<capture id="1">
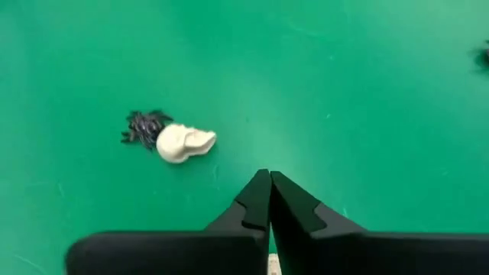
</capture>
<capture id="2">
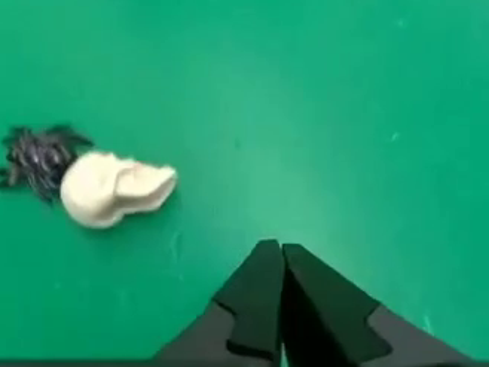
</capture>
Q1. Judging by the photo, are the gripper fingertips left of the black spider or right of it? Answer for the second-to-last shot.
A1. Right

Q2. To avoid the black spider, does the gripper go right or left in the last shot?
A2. Right

